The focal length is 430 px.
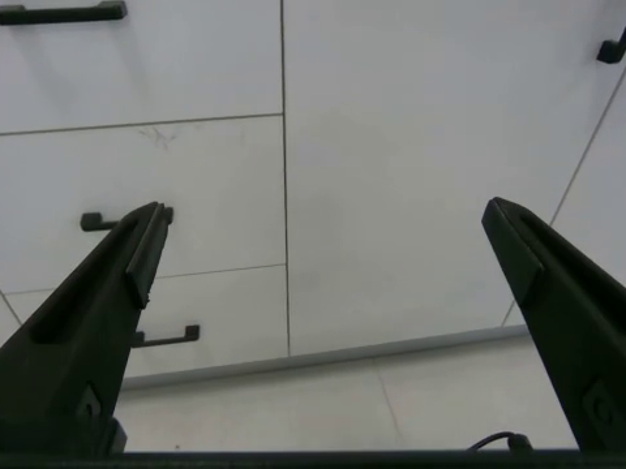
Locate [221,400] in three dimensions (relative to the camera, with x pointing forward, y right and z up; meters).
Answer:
(0.746, -0.164, -0.294)

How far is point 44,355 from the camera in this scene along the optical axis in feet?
0.24

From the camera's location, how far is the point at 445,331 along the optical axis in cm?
74.8

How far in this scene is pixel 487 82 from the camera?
480 mm

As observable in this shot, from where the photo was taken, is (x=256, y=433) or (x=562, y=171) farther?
(x=256, y=433)

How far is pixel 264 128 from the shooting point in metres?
0.46

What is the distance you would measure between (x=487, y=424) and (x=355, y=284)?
0.37 m

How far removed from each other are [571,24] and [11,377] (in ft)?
1.84

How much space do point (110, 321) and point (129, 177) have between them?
422 millimetres

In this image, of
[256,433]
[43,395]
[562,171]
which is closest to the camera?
[43,395]

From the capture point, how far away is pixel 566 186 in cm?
59.7

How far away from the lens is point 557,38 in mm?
465

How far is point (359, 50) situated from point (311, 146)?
112 millimetres

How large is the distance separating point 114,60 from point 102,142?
8.8 cm

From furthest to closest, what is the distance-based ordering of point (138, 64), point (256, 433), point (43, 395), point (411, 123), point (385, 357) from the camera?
point (385, 357) → point (256, 433) → point (411, 123) → point (138, 64) → point (43, 395)

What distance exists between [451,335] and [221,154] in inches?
23.20

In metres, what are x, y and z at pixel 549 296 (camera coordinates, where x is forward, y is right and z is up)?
(0.100, 0.054, -0.014)

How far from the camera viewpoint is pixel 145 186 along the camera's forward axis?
479 mm

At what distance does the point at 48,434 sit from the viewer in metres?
0.06

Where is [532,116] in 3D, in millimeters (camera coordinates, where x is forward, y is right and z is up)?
(517, 259, 139)

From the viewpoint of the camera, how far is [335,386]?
30.78 inches

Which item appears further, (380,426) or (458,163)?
(380,426)

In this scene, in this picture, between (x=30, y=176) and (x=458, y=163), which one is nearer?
(x=30, y=176)
